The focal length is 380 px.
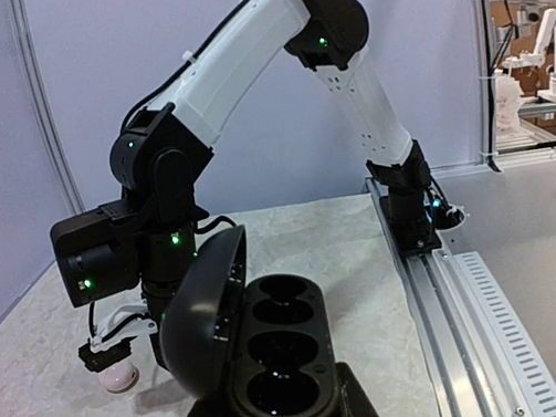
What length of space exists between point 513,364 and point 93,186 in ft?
3.09

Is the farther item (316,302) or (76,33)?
(76,33)

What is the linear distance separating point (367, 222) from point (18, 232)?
733mm

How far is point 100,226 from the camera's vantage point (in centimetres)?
27.3

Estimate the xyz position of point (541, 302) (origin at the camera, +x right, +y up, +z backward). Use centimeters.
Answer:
(33.2, -12.4, -38.8)

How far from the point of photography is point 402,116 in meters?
0.76

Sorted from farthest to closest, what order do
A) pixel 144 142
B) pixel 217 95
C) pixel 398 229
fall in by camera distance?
1. pixel 398 229
2. pixel 217 95
3. pixel 144 142

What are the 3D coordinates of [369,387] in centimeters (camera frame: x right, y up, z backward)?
(9.5, -18.9, -35.8)

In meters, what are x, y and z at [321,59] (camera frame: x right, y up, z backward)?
(0.050, 0.171, -0.408)

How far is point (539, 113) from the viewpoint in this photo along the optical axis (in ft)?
3.39

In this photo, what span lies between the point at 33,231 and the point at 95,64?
41.1cm

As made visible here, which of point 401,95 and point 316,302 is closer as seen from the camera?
point 316,302

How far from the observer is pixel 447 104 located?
0.73 metres

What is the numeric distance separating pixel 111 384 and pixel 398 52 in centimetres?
75.9

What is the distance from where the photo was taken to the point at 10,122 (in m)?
0.69

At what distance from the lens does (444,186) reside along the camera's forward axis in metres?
0.72

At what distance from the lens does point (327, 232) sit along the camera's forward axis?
658mm

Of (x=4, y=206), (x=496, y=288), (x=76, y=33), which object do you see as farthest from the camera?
(x=76, y=33)

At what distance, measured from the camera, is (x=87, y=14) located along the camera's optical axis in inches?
27.45

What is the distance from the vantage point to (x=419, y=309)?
445mm

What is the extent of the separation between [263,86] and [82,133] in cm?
46.3

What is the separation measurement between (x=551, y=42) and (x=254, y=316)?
1.43 meters

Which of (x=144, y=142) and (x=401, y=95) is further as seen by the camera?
(x=401, y=95)
